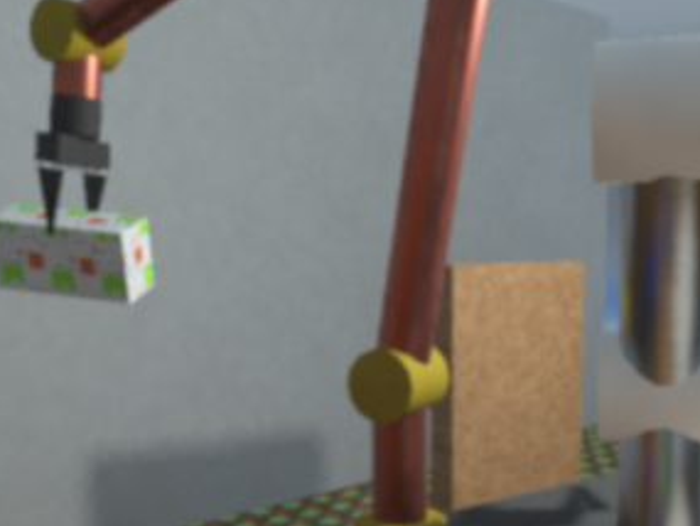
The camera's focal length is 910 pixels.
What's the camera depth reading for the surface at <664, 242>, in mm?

599 mm.

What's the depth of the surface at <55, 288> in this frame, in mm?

1115 mm.

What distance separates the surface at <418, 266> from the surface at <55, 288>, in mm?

494 mm.

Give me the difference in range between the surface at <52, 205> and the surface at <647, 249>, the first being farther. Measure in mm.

468 mm.

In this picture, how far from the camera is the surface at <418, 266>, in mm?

854 mm.

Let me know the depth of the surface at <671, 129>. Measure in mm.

550 mm.

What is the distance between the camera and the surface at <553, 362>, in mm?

2060 mm.

